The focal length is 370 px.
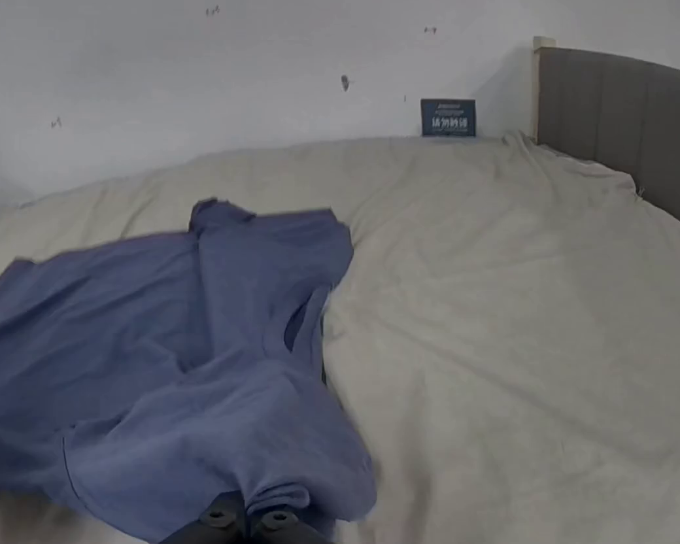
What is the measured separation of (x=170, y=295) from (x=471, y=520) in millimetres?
373

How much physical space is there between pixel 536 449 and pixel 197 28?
47.79 inches

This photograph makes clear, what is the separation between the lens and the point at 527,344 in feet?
1.090

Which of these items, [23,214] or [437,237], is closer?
[437,237]

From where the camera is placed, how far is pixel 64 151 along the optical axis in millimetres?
1046

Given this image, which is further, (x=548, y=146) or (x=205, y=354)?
(x=548, y=146)

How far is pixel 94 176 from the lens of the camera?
3.638 ft

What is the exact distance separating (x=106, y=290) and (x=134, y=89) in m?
0.902

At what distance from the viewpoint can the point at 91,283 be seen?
1.426 ft

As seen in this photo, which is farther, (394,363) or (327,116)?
(327,116)

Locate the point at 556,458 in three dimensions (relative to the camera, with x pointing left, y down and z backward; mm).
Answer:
(-173, 128, -233)

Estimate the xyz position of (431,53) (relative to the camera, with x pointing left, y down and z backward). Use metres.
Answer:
(-0.301, -0.649, -0.998)

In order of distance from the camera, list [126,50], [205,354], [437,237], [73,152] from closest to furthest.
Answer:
[205,354] < [437,237] < [126,50] < [73,152]

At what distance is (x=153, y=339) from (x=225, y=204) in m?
0.288

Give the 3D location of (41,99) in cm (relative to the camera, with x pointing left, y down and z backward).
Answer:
(97.7, -67.3, -93.3)

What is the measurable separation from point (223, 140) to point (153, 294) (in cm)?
84.1

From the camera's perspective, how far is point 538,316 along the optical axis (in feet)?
1.191

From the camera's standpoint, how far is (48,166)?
1064 millimetres

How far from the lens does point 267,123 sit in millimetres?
1086

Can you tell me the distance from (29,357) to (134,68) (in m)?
1.020

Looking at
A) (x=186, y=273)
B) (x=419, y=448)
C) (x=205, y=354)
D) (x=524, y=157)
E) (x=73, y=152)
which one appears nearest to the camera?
(x=419, y=448)

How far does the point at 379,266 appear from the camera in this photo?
442 mm

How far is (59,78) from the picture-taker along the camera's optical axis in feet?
2.990
